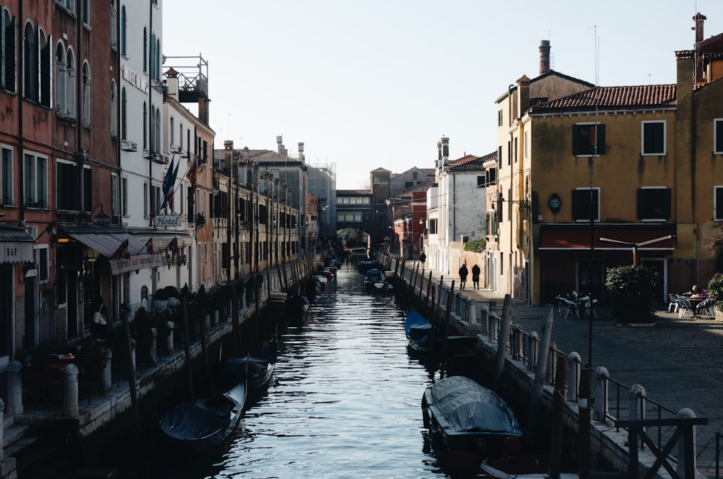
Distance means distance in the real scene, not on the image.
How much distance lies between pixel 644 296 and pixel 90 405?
18.0 metres

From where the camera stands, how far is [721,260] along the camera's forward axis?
32156mm

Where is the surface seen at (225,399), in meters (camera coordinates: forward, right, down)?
(18.05, -2.98, 3.52)

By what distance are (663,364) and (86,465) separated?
12.4 metres

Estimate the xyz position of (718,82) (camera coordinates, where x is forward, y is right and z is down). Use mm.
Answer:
(32188, 13989, -6149)

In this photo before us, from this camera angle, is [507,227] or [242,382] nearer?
[242,382]

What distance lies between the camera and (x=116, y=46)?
87.6 ft

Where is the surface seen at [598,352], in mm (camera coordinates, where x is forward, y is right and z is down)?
(20938, 6029, 2874)

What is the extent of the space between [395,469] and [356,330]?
2287cm

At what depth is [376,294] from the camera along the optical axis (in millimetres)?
61812

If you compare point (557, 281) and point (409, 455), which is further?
point (557, 281)

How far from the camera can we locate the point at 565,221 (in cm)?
3388

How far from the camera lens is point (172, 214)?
35000 mm

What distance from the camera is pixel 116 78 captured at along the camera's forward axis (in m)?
26.7

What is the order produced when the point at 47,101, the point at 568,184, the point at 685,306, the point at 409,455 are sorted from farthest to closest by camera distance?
the point at 568,184 → the point at 685,306 → the point at 47,101 → the point at 409,455

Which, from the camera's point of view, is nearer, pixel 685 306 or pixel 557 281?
pixel 685 306

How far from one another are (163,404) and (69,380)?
19.4 feet

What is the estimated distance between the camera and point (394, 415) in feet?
67.5

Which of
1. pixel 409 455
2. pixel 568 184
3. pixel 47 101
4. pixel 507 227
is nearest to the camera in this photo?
pixel 409 455

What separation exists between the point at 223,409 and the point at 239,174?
43.8m

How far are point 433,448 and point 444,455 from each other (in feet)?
3.95

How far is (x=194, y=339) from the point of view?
2506 centimetres

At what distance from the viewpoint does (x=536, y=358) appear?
19000 mm
